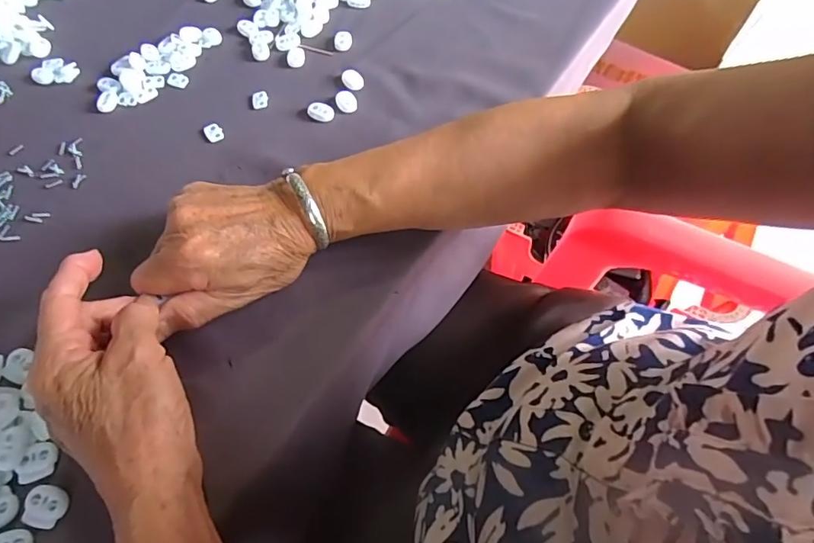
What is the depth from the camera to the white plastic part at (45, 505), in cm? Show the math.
Opposite edges: (23, 507), (68, 507)
True span across the view ≈ 2.3 cm
Apparent span = 68 - 23 = 45 px
Focal length ≈ 500 px
Distance = focal length × true span / apparent span = 500 × 2.3 / 45 = 25.6 cm
